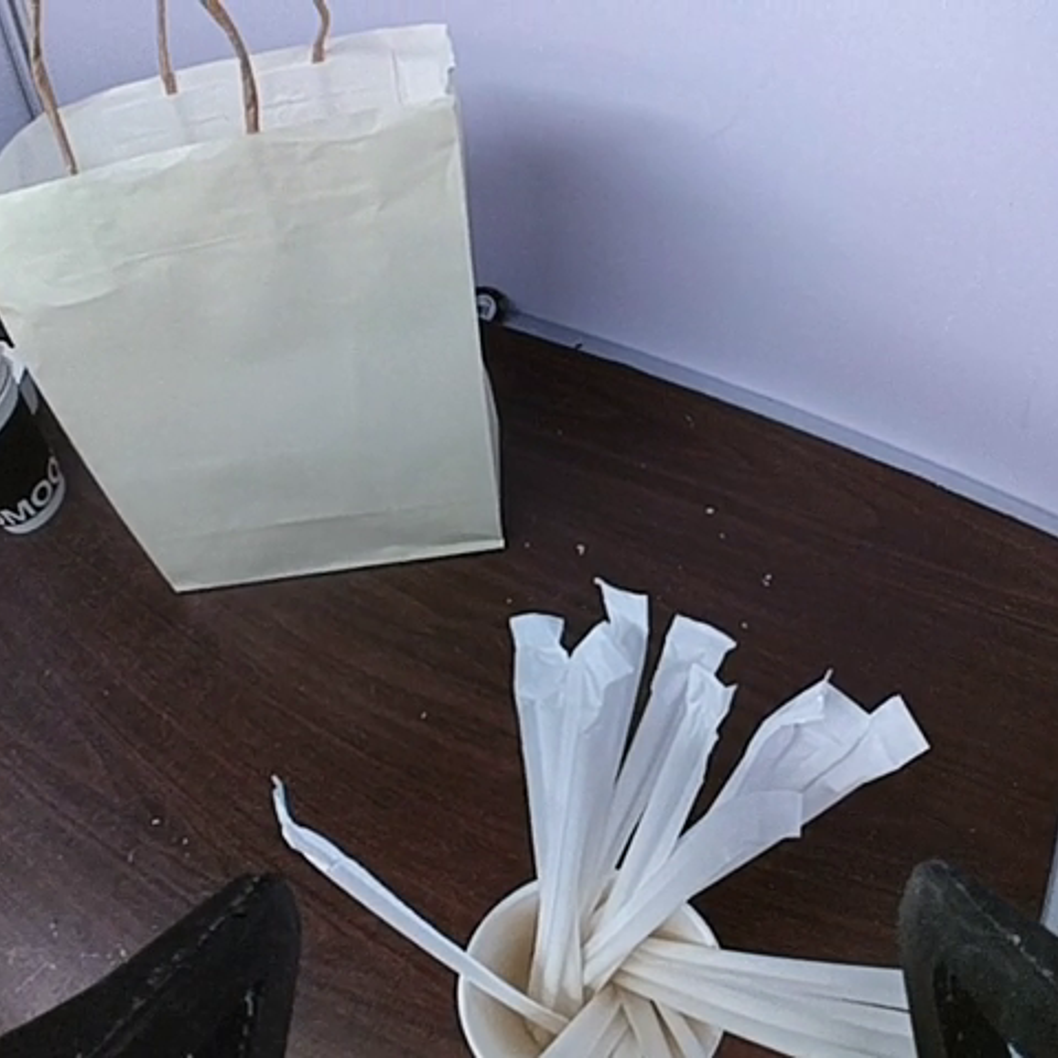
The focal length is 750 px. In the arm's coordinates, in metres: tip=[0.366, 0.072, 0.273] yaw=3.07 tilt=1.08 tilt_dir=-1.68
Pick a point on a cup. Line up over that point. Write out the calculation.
Cup: pixel (512, 915)
Where the gripper would land: (577, 987)
Gap right in the image ≈ -0.023 m
Gap up in the image ≈ 0.024 m
Image right, in the arm's axes = (cos(yaw), sin(yaw)) = (cos(3.07), sin(3.07)) = (-0.997, 0.072)
Image up, in the arm's axes = (-sin(yaw), cos(yaw)) = (-0.072, -0.997)
Move = gap right · image right + gap up · image up = -0.023 · (-0.997, 0.072) + 0.024 · (-0.072, -0.997) = (0.021, -0.026) m
New position = tip + move = (0.366, 0.072) + (0.021, -0.026) = (0.387, 0.046) m
Distance to move = √(0.021² + (-0.026)²) = 0.033 m
Lined up before the move (within 0.02 m)? 0.033 ≥ 0.02, so no
